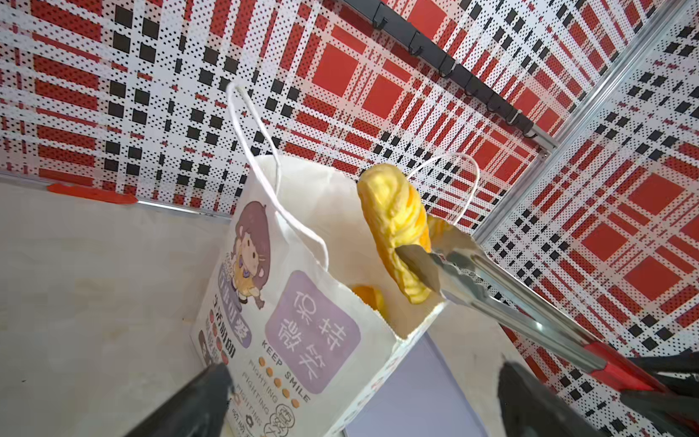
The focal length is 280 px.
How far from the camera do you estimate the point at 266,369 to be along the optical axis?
269mm

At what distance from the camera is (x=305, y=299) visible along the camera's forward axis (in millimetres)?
229

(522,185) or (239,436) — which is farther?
(522,185)

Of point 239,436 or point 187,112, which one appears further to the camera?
point 187,112

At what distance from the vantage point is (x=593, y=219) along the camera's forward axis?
70.9 cm

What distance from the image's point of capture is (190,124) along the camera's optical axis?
20.77 inches

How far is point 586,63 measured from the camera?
67.8cm

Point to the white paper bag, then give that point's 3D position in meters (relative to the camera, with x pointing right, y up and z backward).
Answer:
(290, 318), at (-0.050, -0.080, -0.246)

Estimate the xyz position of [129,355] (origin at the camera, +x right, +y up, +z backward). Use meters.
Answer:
(-0.263, -0.153, -0.354)

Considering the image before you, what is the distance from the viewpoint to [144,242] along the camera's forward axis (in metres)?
0.478

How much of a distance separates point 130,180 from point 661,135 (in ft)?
3.785

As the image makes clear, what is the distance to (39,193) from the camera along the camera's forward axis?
461 millimetres

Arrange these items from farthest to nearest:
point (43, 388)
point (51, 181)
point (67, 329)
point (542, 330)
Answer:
point (51, 181)
point (67, 329)
point (43, 388)
point (542, 330)

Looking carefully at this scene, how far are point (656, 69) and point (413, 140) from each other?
618mm

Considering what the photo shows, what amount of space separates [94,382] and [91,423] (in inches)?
1.52

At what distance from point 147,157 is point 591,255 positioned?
1.026 m

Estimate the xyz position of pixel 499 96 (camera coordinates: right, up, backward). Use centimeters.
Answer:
(33.9, 25.5, -61.9)

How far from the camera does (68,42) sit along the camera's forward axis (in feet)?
1.359
